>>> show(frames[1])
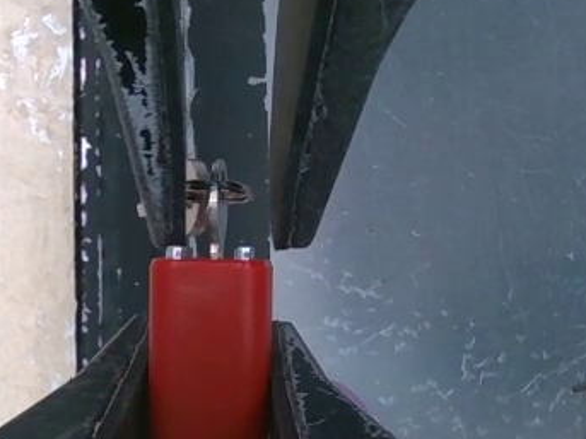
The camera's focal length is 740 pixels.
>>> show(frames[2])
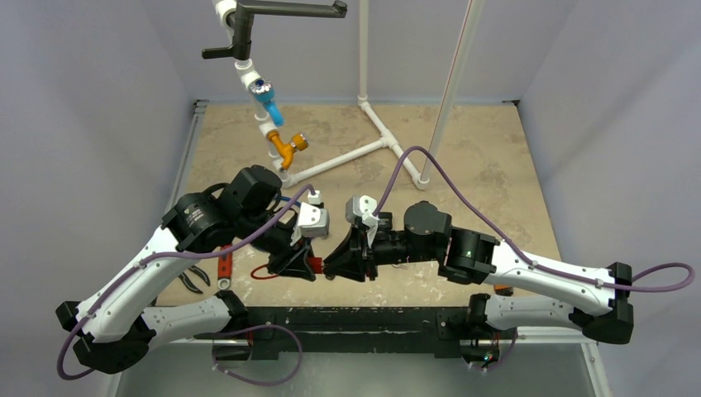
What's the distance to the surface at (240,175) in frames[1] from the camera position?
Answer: Approx. 43.6 centimeters
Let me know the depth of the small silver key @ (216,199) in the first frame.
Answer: Approx. 11.4 centimeters
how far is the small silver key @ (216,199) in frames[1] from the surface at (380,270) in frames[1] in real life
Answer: Approx. 36.0 centimeters
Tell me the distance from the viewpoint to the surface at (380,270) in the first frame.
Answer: Approx. 46.7 centimeters
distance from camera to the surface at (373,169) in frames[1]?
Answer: Approx. 47.0 centimeters
